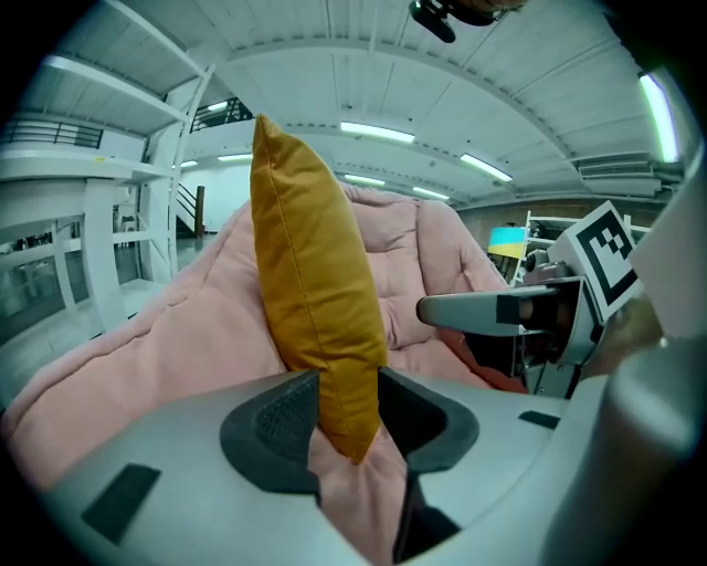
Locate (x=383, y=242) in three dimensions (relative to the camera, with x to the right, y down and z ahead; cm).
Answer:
(9.8, -12.4, 49.2)

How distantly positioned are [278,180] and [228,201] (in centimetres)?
563.6

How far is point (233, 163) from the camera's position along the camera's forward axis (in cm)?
358.5

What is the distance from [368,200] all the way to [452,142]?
3651 millimetres

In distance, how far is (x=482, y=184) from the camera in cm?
343.2

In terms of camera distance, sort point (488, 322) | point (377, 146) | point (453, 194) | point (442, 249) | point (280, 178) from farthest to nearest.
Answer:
point (453, 194)
point (377, 146)
point (442, 249)
point (280, 178)
point (488, 322)

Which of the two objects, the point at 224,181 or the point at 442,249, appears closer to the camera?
the point at 442,249

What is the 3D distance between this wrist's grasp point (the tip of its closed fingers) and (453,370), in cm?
32.7

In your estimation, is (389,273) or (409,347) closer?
(409,347)

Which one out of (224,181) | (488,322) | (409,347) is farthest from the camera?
(224,181)

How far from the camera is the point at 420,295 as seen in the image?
45.2 cm

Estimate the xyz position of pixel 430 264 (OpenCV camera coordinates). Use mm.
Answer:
(234, -56, 466)

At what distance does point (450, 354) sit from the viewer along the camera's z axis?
34.5 cm

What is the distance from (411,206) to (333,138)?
395.6 centimetres

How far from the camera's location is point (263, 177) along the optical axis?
112 mm

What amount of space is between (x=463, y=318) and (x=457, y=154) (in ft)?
14.368

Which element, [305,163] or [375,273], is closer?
[305,163]

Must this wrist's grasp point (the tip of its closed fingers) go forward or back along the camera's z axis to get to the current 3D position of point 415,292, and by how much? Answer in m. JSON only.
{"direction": "forward", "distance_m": 0.343}

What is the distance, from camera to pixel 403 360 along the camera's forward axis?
1.177ft

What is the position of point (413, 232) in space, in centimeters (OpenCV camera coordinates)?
(21.0, -17.1, 52.9)

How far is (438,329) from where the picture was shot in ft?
1.361

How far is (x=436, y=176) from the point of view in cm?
392.3

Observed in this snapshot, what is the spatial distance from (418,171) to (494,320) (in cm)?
536.2

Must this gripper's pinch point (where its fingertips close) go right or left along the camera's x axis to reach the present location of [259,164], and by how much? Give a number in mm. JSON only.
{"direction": "left", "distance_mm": 85}

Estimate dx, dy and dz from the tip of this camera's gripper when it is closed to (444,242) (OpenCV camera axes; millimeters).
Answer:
(273, -177, 348)

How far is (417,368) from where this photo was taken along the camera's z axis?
33.4cm

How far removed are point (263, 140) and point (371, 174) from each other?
5511mm
